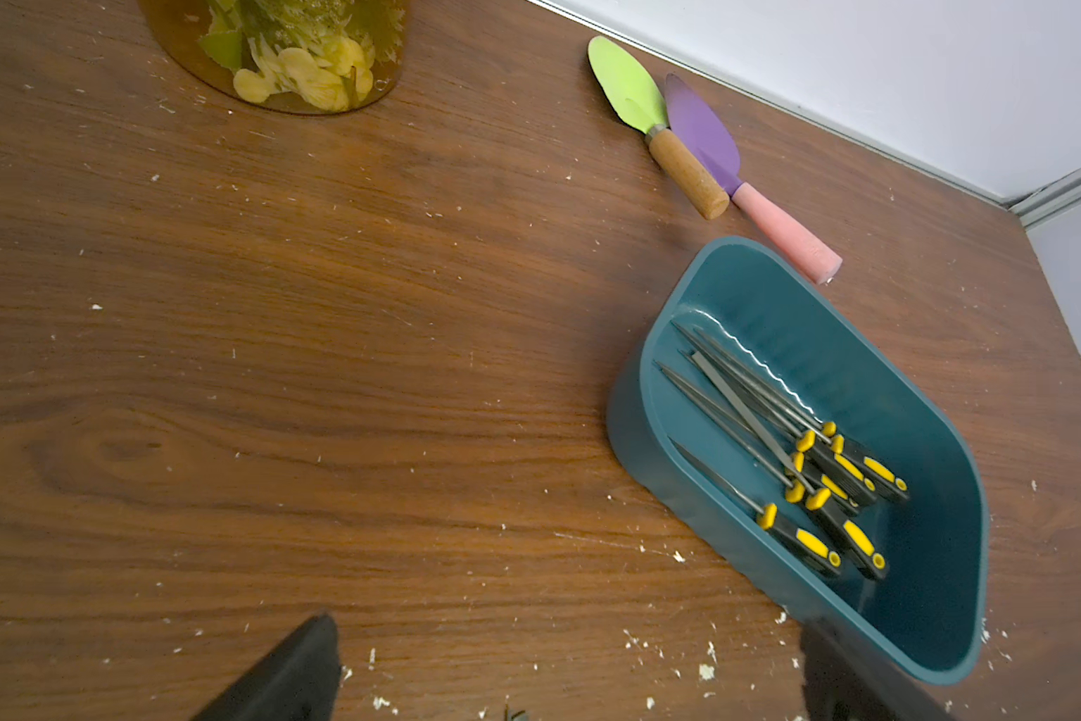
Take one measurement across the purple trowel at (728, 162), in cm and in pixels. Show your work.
Physical span ≈ 21.0 cm
Opposite edges: (662, 86), (830, 279)
Apparent span = √((830 − 662)² + (279 − 86)²) = 256 px
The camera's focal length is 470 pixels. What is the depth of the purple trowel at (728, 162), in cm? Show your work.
Depth = focal length × physical span / apparent span = 470 × 21.0 / 256 = 38.6 cm
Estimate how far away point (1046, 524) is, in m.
0.449
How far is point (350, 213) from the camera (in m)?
0.277
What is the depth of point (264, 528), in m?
0.209
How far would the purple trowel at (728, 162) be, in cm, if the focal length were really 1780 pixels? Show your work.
Depth = focal length × physical span / apparent span = 1780 × 21.0 / 256 = 146.0 cm
